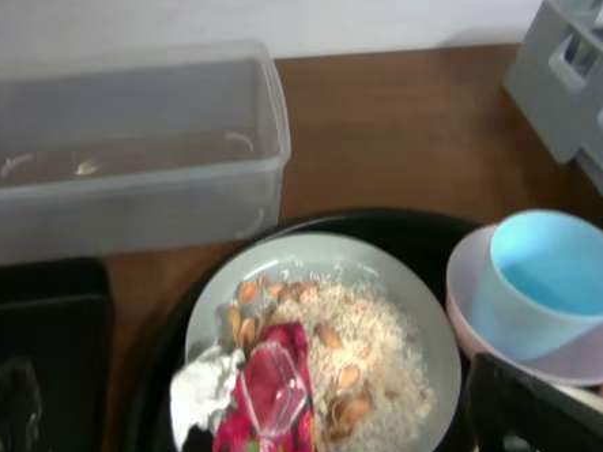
Operator: How far is pixel column 576, row 78 from where the picture was taken?
Robot: 44.9 cm
Operator: Which is closer to where the photo was taken from, pixel column 501, row 354 or pixel column 82, row 170?
Robot: Pixel column 501, row 354
Operator: Give me the range from the camera to pixel column 30, row 228.
Robot: 33.1 cm
Operator: Estimate, in the real 3D scene, the distance from pixel column 501, row 354 to pixel column 576, row 78.
Robot: 30.8 cm
Operator: Quick one: depth of pixel column 274, row 372?
Robot: 27.2 cm
Operator: How far is pixel column 340, row 218 from me, looking through this camera?
Robot: 38.6 cm
Operator: Camera-to-pixel column 409, row 149 range?
Robot: 48.2 cm
Operator: Compute the norm of the vector from pixel column 409, row 149 to pixel column 30, row 228.
Robot: 37.1 cm
